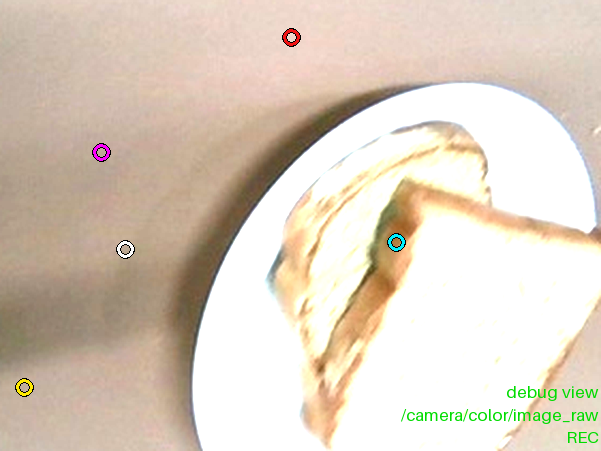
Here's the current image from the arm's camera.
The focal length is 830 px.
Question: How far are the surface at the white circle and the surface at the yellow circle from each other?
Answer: Close to 68 millimetres.

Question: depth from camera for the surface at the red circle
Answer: Roughly 334 millimetres from the viewpoint.

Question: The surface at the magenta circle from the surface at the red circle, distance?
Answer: About 90 millimetres apart.

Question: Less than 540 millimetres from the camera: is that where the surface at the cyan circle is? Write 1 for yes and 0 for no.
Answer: 1

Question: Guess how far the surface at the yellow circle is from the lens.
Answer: I'd estimate 317 millimetres.

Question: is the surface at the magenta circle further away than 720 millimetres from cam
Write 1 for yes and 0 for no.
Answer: 0

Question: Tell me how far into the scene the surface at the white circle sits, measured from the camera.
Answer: 323 millimetres, roughly.

